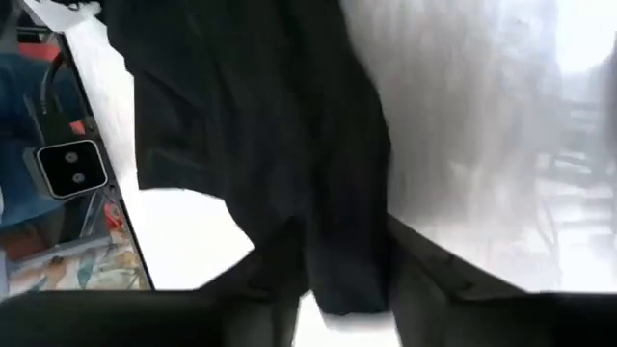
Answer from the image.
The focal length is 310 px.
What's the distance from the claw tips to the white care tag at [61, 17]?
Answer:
About 24.5 cm
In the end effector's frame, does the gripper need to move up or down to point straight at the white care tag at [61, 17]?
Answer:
Up
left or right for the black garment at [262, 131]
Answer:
Left
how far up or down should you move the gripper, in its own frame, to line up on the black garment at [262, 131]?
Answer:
2.1 cm up
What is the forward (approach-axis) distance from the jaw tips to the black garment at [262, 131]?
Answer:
About 6.1 cm
